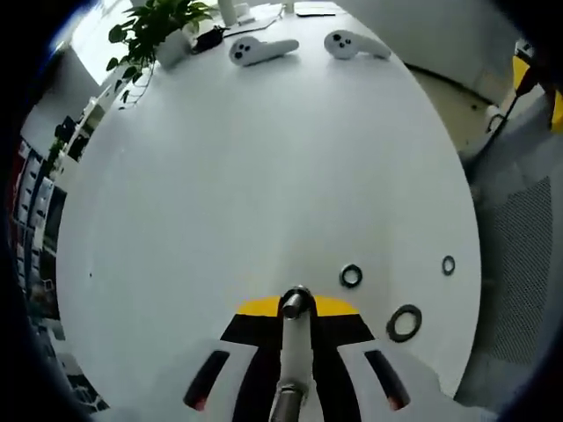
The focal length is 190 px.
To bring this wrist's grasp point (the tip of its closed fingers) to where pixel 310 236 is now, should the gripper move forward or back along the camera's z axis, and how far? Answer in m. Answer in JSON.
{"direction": "forward", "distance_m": 0.031}

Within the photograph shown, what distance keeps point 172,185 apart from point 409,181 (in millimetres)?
267

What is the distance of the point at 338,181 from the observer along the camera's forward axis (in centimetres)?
16.8

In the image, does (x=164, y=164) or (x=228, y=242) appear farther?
(x=164, y=164)

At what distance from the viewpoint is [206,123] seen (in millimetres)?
220

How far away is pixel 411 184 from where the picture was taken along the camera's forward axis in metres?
0.159

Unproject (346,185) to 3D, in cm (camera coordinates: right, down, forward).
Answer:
(4.9, -2.7, 16.6)

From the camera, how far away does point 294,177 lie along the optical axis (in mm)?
175

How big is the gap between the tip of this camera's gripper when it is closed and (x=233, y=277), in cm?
5.7

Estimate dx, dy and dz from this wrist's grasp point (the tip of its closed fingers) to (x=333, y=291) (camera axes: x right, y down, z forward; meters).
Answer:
(0.035, 0.011, 0.015)

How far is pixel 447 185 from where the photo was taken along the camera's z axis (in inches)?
6.02

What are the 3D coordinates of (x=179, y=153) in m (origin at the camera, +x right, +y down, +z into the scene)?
(-0.153, -0.083, 0.209)

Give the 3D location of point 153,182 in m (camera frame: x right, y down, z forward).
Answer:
(-0.192, -0.044, 0.201)

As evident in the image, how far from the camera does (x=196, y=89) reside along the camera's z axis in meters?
0.266

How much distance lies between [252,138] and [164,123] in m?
0.206

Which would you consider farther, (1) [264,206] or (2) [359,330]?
(1) [264,206]

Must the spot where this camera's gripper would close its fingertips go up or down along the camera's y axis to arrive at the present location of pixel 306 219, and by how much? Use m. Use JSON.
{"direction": "up", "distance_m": 0.046}

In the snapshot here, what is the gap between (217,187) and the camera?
0.182m

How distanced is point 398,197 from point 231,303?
18.0 cm

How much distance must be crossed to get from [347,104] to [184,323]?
31.4 cm

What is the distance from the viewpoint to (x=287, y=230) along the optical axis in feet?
0.523

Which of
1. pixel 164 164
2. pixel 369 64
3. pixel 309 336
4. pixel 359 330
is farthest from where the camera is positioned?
pixel 369 64

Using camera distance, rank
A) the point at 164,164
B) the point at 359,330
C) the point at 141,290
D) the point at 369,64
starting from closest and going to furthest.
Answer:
1. the point at 359,330
2. the point at 141,290
3. the point at 164,164
4. the point at 369,64

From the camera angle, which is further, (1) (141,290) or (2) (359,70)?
(2) (359,70)

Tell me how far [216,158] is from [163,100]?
29.3 cm

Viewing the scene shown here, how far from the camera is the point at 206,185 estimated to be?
185 millimetres

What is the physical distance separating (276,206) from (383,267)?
4.26 inches
